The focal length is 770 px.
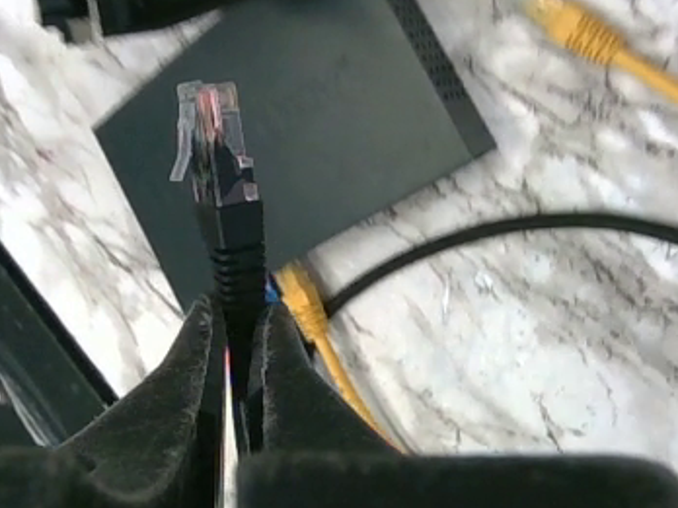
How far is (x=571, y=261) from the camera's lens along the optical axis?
278 mm

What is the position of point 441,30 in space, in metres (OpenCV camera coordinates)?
(0.037, -0.082, 0.279)

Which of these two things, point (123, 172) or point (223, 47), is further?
point (123, 172)

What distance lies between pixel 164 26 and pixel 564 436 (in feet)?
0.68

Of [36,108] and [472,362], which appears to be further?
[36,108]

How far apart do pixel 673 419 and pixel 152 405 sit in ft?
0.76

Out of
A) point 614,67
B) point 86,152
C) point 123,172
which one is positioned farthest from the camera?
point 86,152

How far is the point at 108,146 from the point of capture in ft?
1.13

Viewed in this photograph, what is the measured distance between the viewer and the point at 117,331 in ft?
1.36

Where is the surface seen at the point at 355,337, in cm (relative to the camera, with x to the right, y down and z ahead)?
(0.7, 3.6, 33.4)

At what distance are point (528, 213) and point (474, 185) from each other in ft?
0.07

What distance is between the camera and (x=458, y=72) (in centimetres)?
28.0

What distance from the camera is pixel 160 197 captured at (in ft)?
1.11

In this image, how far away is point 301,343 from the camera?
0.389 ft

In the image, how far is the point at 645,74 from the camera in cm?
24.3

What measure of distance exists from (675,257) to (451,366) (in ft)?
0.32

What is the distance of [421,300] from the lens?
12.32 inches

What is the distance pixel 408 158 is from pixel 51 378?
0.29m

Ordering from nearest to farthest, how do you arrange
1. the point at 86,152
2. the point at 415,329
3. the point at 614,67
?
the point at 614,67 → the point at 415,329 → the point at 86,152

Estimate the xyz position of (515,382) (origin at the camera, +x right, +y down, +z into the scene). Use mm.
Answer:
(67, 49, 301)

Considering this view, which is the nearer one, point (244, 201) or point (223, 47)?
point (244, 201)

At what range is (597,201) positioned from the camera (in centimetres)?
26.8

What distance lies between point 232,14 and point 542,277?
0.15 metres
